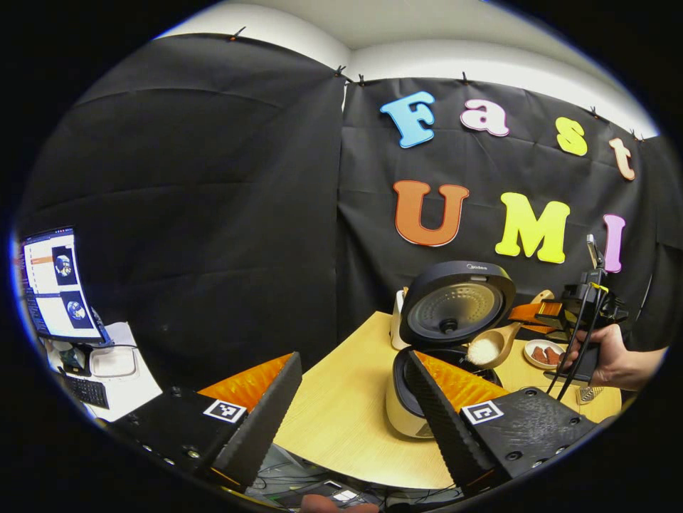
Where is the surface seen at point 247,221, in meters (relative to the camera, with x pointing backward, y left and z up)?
(-0.701, 0.314, 0.132)

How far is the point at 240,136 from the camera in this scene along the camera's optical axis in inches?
23.65

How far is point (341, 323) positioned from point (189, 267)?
0.752 metres

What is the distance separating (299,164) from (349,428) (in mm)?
923

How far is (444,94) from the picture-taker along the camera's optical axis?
0.688 metres

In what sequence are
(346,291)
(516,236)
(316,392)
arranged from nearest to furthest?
(316,392), (516,236), (346,291)

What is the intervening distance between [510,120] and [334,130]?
2.579 ft

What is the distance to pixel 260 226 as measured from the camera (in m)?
0.738

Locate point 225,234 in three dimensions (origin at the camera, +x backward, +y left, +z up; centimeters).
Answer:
(-65.4, 37.2, 7.9)

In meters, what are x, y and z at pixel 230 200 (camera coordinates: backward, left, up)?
(-0.646, 0.356, 0.201)

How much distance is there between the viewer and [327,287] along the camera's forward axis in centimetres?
99.5

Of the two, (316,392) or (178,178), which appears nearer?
(316,392)

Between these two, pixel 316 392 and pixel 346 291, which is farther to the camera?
pixel 346 291

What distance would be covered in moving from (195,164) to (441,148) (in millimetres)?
899

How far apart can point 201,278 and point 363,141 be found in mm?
887

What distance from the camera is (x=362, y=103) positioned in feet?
2.820

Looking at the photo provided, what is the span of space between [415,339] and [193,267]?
0.650m

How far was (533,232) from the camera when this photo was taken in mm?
663

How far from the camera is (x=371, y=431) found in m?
0.316

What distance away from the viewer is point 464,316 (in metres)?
0.387

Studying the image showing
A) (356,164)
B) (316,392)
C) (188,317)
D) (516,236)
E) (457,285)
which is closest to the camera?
(457,285)

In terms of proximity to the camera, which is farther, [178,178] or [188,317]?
[188,317]

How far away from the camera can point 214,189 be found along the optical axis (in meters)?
0.597
